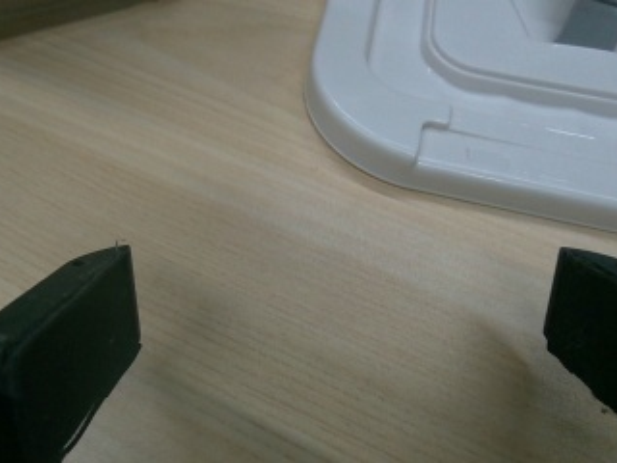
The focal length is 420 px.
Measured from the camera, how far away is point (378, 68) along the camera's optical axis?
0.451 feet

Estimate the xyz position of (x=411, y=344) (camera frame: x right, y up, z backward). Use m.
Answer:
(0.026, -0.028, -0.106)

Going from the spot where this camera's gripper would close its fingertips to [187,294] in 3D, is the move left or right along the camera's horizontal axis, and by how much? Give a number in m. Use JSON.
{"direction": "left", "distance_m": 0.039}

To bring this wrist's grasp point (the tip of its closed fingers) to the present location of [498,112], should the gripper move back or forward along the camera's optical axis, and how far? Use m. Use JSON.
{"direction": "forward", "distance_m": 0.018}

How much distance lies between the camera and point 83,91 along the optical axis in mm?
145

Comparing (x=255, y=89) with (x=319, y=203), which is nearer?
(x=319, y=203)

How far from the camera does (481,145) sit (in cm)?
12.2

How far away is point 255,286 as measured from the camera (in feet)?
0.371

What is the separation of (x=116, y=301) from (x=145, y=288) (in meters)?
0.041

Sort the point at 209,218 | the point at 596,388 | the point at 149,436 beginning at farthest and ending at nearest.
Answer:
the point at 209,218, the point at 149,436, the point at 596,388

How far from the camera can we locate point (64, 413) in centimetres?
6.0

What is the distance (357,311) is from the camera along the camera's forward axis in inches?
4.33

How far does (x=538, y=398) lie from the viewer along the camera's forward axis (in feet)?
0.329

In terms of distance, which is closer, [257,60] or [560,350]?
[560,350]

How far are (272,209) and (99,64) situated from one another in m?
0.090

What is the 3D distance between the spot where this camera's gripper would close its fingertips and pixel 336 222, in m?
0.013

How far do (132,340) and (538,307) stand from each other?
99mm

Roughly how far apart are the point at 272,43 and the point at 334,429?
0.131 m

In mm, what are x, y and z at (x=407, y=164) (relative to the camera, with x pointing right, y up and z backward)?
(28, 19, -120)

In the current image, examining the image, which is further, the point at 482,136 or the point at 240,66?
the point at 240,66

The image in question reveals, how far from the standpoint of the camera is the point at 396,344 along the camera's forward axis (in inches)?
4.17

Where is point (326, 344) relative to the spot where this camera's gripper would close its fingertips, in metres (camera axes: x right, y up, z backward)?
(-0.002, -0.022, 0.007)

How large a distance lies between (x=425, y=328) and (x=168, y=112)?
0.348ft

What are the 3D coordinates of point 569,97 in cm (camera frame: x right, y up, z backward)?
(8.0, 4.1, -12.9)

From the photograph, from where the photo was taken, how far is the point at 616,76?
0.131m

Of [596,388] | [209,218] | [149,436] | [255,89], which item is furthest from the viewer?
[255,89]

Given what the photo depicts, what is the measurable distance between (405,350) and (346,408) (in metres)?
0.021
